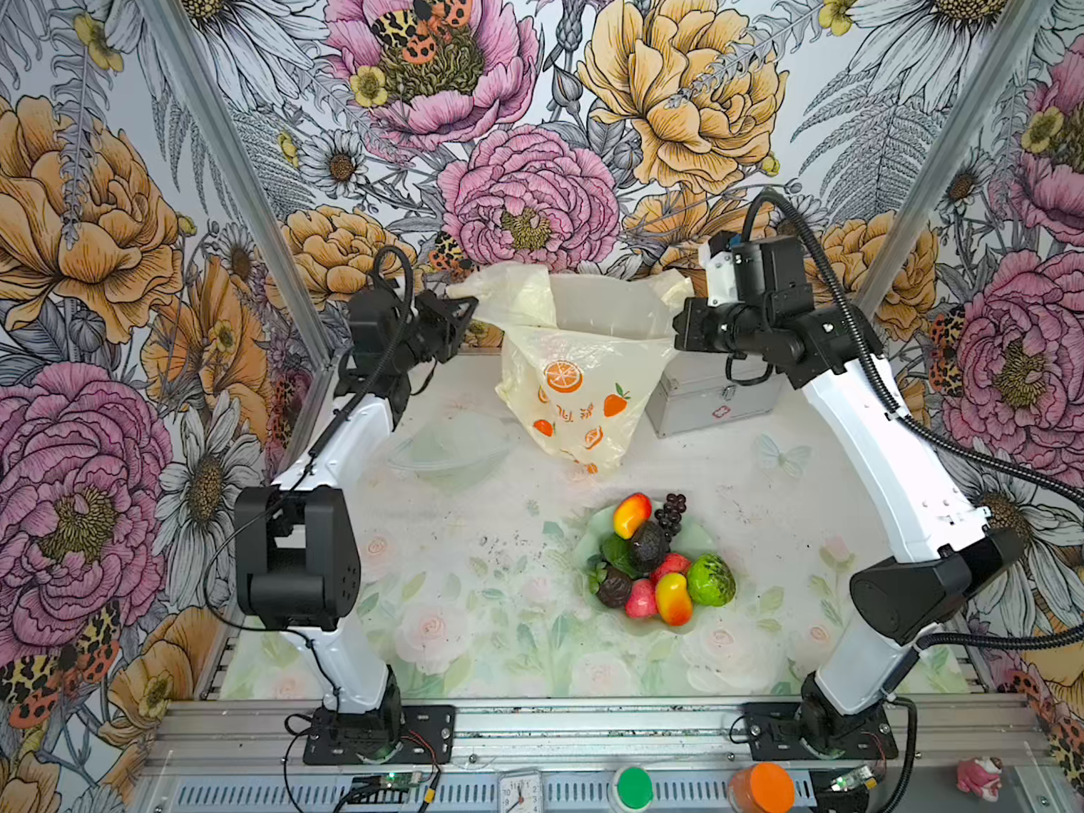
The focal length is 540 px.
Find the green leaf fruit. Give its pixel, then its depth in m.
(617, 550), 0.864 m
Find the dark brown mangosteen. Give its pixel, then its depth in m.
(615, 590), 0.808 m
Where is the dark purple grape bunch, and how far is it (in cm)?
(669, 517), 90.3 cm
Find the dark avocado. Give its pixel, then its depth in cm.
(651, 543), 83.0 cm
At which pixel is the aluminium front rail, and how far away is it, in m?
(1003, 727), 0.768 m
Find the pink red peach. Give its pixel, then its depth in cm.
(641, 602), 81.4 cm
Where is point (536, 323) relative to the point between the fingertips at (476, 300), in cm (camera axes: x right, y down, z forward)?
9.7, 3.8, -1.2
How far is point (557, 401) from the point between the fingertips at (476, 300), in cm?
20.8
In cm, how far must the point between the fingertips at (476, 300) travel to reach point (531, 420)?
21.5
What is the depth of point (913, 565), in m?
0.460
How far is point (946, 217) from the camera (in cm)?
95.1
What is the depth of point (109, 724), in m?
0.677
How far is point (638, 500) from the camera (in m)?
0.894
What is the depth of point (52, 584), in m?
0.606
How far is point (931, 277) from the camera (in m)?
0.992
